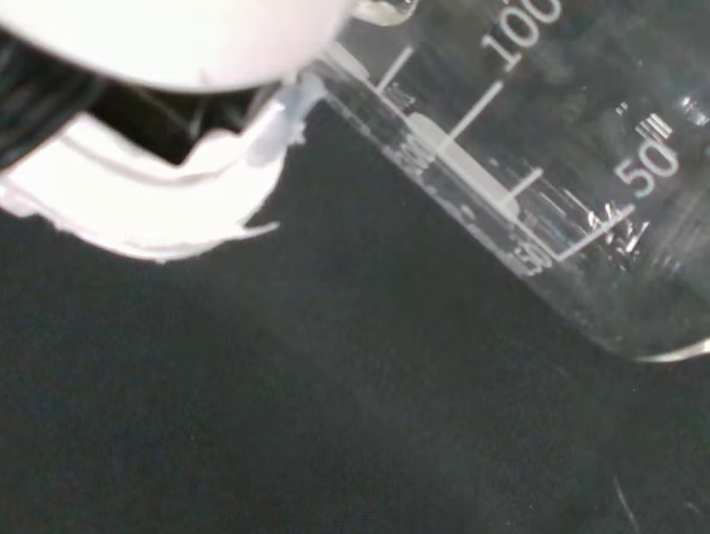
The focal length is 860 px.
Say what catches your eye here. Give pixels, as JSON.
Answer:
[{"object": "beaker", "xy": [606, 163]}]

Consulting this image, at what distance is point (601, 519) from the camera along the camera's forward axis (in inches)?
9.79

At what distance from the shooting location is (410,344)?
0.242 meters

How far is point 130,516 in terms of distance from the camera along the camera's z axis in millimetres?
206

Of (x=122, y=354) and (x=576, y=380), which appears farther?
(x=576, y=380)

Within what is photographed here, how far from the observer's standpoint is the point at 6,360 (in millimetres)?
206

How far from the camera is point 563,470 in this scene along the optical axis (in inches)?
9.77

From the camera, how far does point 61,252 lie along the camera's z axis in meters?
0.216

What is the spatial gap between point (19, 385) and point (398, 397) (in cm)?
9.5

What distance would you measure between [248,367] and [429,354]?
0.052m

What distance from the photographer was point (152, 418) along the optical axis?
0.214 m

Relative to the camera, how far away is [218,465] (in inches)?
8.51

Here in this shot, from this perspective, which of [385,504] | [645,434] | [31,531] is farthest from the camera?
[645,434]

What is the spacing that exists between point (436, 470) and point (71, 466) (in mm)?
94

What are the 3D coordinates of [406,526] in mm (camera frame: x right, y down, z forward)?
(14, 69, 228)

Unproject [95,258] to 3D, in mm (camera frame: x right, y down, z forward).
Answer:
(-64, -2, 218)

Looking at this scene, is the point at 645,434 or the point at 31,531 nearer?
the point at 31,531

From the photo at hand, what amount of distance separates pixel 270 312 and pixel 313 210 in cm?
3.2
